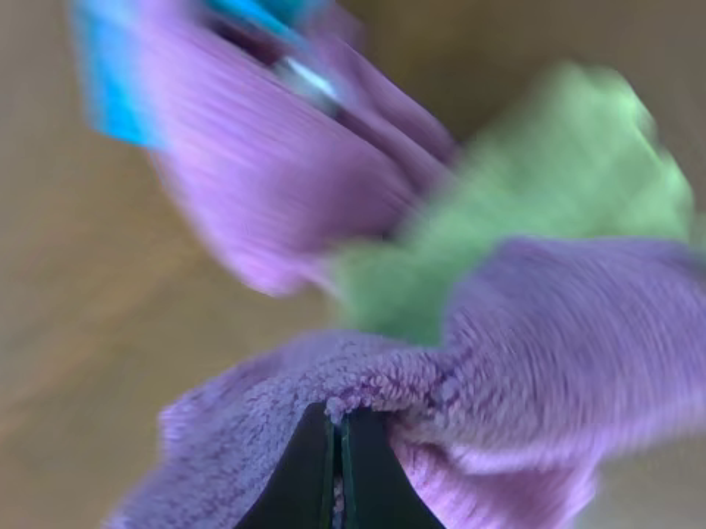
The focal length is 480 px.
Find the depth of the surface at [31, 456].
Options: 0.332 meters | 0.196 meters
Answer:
0.332 meters
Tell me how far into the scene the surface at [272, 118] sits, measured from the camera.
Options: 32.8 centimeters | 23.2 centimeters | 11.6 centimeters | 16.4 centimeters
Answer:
23.2 centimeters
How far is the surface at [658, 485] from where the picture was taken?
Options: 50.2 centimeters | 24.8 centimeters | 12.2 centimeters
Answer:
24.8 centimeters
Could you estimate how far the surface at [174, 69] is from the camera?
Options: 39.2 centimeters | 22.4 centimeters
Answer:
22.4 centimeters
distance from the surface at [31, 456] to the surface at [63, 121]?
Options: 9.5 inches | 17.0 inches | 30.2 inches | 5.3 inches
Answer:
9.5 inches
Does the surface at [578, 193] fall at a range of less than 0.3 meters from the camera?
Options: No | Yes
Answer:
Yes
